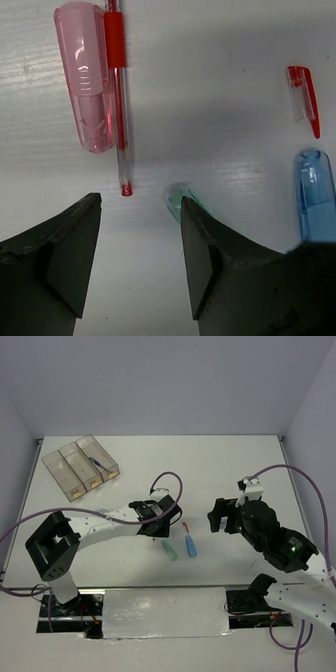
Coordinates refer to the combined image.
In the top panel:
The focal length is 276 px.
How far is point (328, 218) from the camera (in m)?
0.190
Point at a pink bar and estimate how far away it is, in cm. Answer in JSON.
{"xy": [84, 76], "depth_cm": 15.9}
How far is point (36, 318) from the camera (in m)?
0.073
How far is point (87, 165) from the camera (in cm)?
18.9
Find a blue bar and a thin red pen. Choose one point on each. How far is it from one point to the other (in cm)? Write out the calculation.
Blue bar: pixel (316, 196), depth ≈ 18.6 cm
Thin red pen: pixel (118, 105), depth ≈ 17.2 cm
Difference in the image plane ≈ 14.5 cm
Depth difference = 18.6 - 17.2 = 1.4 cm
Distance = sqrt(difference in the image plane^2 + depth difference^2) = sqrt(14.5^2 + 1.4^2) = 14.6 cm
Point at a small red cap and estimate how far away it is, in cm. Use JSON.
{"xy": [304, 97], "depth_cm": 17.3}
